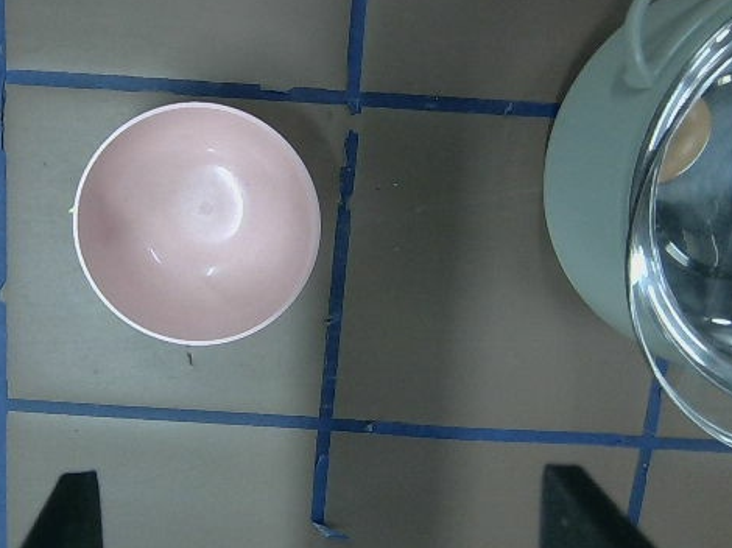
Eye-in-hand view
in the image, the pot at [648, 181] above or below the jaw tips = above
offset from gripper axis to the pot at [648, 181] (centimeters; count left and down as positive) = (-18.1, -5.9)
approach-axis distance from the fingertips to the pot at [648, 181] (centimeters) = 21.1
